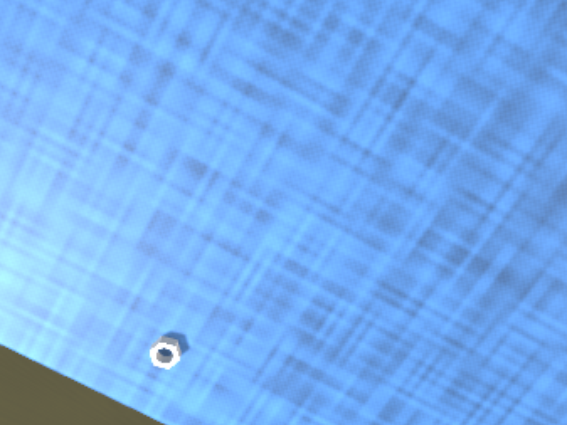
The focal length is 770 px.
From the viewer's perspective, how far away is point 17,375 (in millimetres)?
500

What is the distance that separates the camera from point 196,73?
0.241 m

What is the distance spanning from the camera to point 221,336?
0.272m

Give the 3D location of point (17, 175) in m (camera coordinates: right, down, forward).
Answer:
(-0.088, -0.012, 0.251)

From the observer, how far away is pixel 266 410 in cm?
28.2

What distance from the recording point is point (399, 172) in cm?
25.3

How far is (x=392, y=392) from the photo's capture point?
28.0cm

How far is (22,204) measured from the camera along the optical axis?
25.4 cm

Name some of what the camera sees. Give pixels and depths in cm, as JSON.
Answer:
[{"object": "nut", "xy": [162, 358], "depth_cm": 27.2}]

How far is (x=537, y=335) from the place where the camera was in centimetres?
27.3
